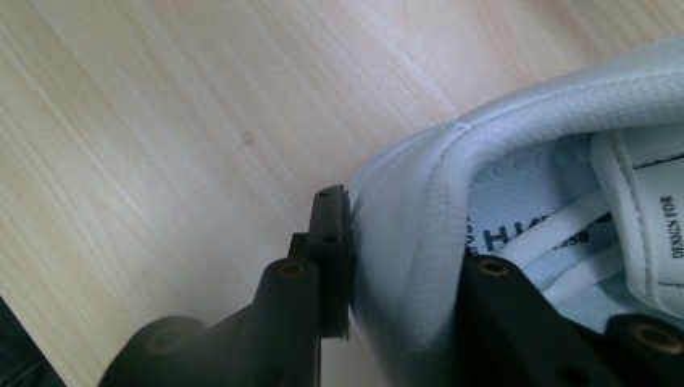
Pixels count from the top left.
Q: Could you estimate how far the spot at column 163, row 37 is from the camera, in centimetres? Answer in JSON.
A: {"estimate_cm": 16.4}
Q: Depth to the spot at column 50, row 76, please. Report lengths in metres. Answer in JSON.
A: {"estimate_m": 0.170}
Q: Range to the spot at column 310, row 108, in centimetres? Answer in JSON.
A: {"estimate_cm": 15.9}
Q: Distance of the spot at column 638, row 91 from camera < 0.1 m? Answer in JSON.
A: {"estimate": true}
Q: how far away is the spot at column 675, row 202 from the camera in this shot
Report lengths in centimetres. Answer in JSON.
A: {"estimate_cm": 9.4}
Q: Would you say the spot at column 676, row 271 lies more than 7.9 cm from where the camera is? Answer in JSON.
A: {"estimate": true}
